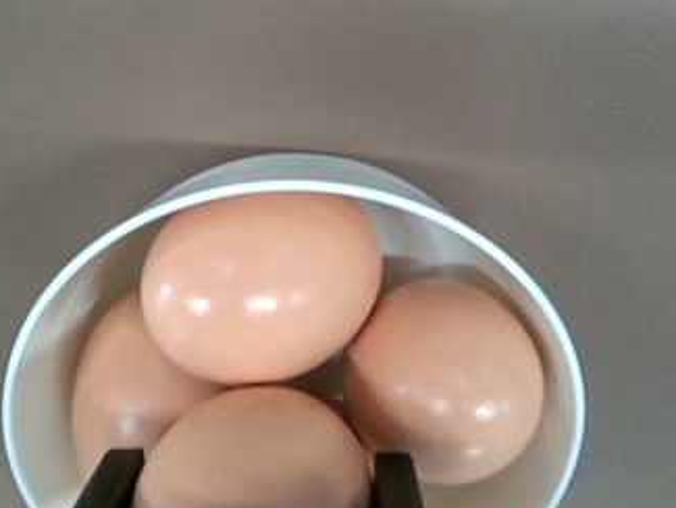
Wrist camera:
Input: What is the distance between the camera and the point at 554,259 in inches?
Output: 7.9 inches
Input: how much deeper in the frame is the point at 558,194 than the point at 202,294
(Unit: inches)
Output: 1.8 inches
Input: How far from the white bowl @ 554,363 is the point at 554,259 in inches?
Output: 1.5 inches
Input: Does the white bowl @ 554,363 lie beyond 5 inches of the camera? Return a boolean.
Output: true
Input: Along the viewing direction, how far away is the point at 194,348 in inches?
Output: 6.0 inches
